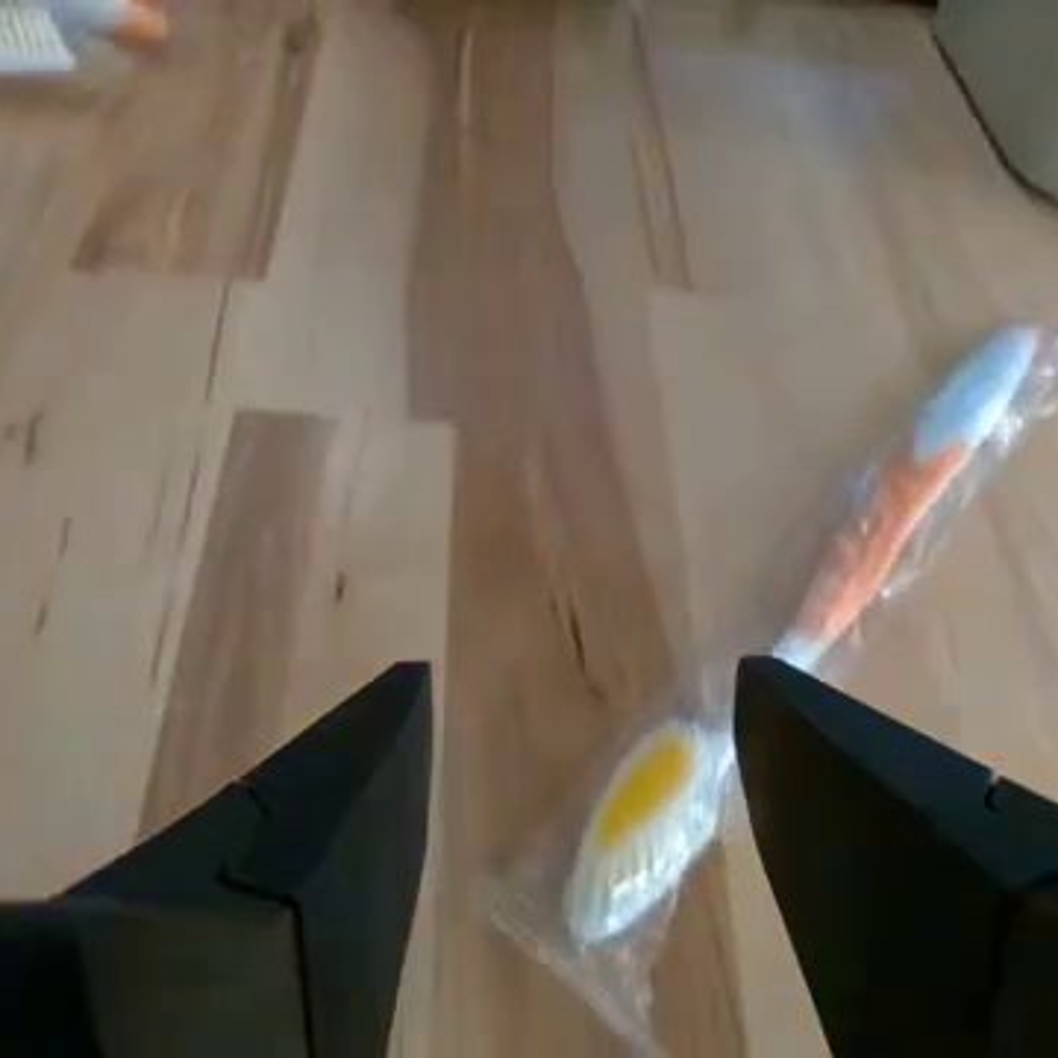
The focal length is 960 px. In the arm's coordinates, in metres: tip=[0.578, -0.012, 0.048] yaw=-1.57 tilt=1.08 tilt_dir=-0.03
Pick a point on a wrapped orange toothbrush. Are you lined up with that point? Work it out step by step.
Wrapped orange toothbrush: at (818, 606)
Where the gripper would land, going straight down: (556, 849)
Offset right in the image ≈ 0.050 m
Offset up in the image ≈ 0.047 m
Image right, in the arm's axes = (cos(yaw), sin(yaw)) = (cos(-1.57), sin(-1.57)) = (0.001, -1.000)
Image up, in the arm's axes = (-sin(yaw), cos(yaw)) = (1.000, 0.001)
Move = offset right · image right + offset up · image up = 0.050 · (0.001, -1.000) + 0.047 · (1.000, 0.001) = (0.047, -0.050) m
Target = tip + move = (0.578, -0.012) + (0.047, -0.050) = (0.625, -0.062) m
Distance to move = √(0.047² + (-0.050)²) = 0.069 m
Lined up (within 0.02 m)? 0.069 ≥ 0.02, so no
